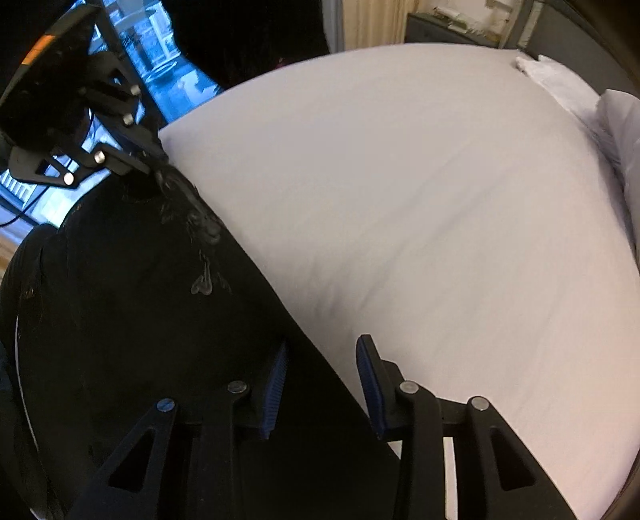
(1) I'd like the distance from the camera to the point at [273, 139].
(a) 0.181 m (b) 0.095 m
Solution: (a)
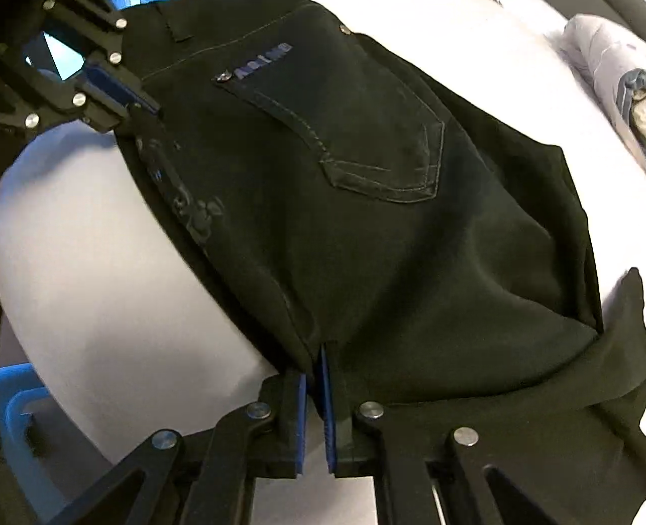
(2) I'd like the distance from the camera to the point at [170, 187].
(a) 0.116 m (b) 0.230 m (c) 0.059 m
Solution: (a)
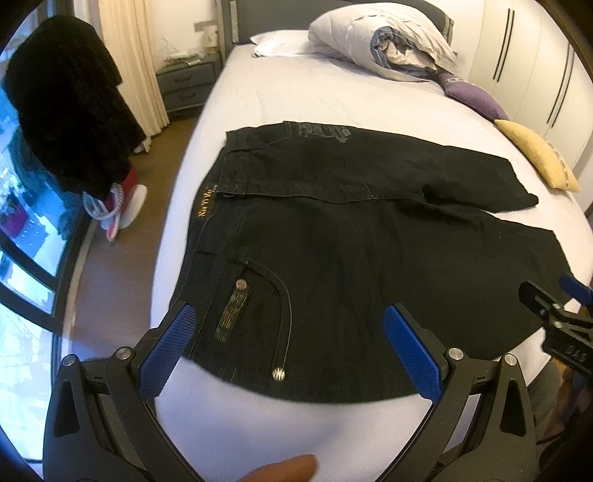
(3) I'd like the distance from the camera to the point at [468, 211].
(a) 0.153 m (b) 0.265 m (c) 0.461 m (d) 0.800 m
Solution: (b)
